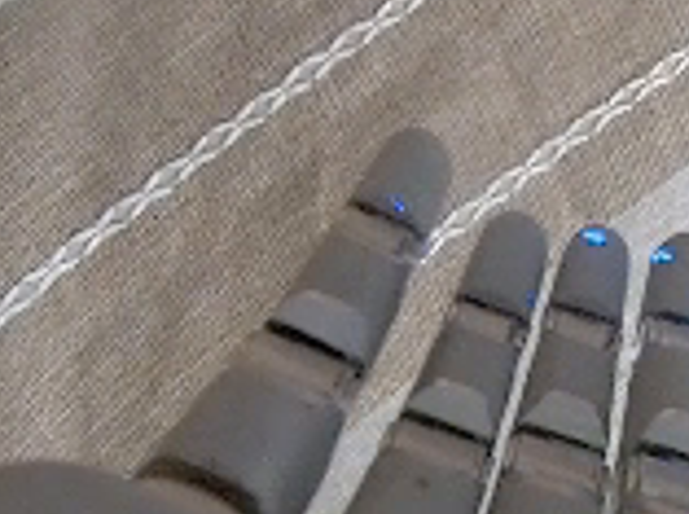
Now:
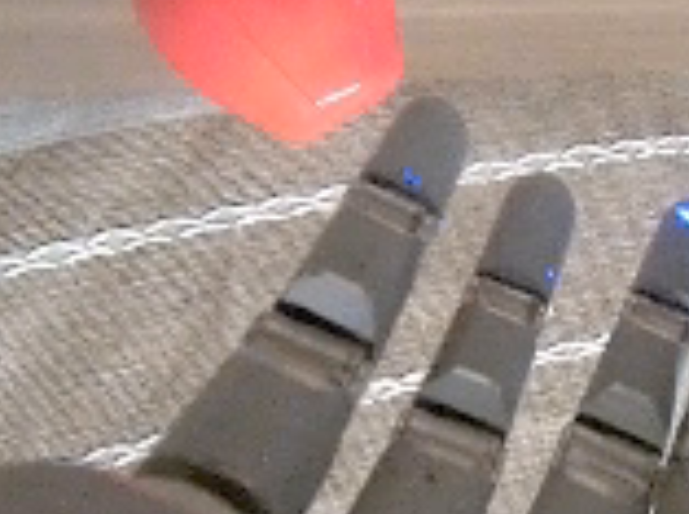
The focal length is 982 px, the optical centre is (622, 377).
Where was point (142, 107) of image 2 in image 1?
out of view
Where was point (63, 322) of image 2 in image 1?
[112, 14]
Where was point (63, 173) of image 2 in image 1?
out of view
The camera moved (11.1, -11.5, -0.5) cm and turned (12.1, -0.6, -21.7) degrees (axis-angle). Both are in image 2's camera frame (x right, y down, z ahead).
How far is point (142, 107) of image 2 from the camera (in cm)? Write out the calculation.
Match in image 1: out of view, so can't triangulate
Depth by eye ≈ 52.2 cm
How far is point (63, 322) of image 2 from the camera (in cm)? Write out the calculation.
Match in image 1: (112, 14)
Lens distortion: small, but non-square pixels can throw off triangulation
Depth by eye ≈ 52.2 cm
